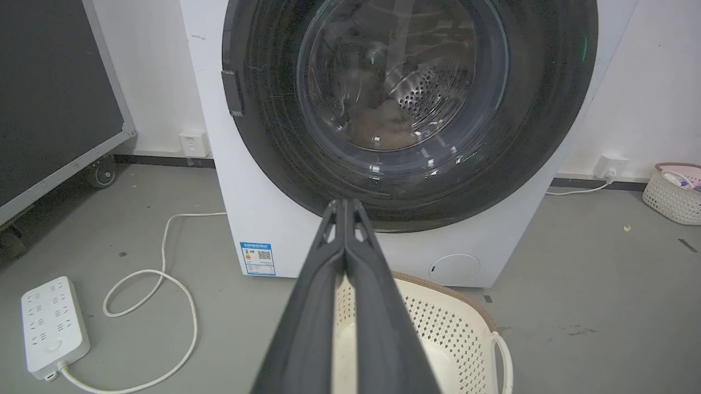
### Next: the door at (405, 82) or the surface at (288, 271), which is closer to the camera? Tell me briefly.
It's the door at (405, 82).

### Which of these is closer to the viewer: the surface at (257, 359) or the surface at (426, 186)? Tell me briefly.
The surface at (426, 186) is closer to the camera.

### What is the depth value of the surface at (336, 51) in inches? Tell me briefly.
15.7 in or so.

### What depth would a depth sensor at the camera report for the surface at (351, 69) in inches? Tell me briefly.
16.5 in.

### How far from the camera would you say the surface at (306, 108) is in inches? Tell me briefly.
I'd say 17.1 in.

### what is distance of the surface at (436, 80) to the camera
In inches, please. Tell me briefly.
Approximately 16.7 in.

### Tell me the distance between the surface at (306, 108) and the door at (405, 82). In inches, please. Tell me briefly.
Approximately 6.5 in.

